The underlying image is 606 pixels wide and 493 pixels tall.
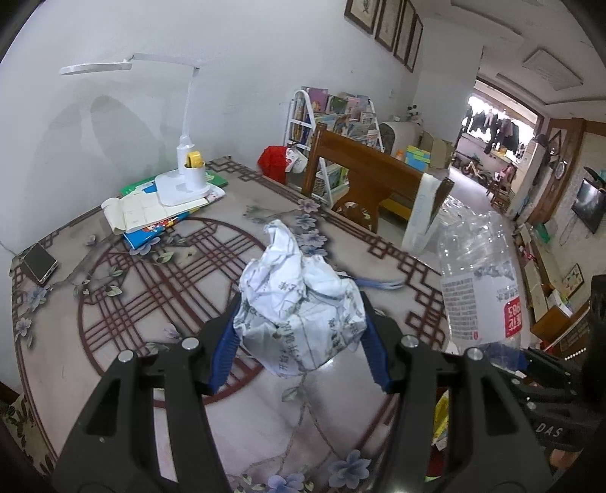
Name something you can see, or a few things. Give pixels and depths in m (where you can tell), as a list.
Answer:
- phone (38, 261)
- crumpled paper (299, 303): 0.089 m
- desk lamp (185, 167): 0.521 m
- wooden chair (363, 178): 0.617 m
- table (132, 272): 0.374 m

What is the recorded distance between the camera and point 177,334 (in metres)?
0.309

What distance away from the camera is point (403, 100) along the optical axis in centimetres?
239.4

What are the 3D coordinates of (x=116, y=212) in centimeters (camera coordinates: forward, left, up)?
(43.3, 44.8, 6.1)

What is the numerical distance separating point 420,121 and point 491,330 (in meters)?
3.595

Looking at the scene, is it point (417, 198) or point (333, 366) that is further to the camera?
point (417, 198)

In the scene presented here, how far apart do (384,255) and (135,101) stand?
80.6 centimetres

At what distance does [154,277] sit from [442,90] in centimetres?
376.7

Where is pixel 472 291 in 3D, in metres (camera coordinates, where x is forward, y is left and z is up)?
(0.118, -0.110, -0.034)

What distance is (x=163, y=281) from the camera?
378 millimetres

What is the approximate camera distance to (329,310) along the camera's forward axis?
0.087 metres

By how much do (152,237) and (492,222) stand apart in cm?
57.0

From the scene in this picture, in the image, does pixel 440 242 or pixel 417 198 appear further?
pixel 417 198

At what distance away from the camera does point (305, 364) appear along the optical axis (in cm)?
8.5

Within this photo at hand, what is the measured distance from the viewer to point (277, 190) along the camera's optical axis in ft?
2.281

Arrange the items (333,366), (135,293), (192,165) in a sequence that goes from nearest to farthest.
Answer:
1. (333,366)
2. (135,293)
3. (192,165)

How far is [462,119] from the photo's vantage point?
2491 millimetres

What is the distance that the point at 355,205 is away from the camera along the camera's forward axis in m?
0.660
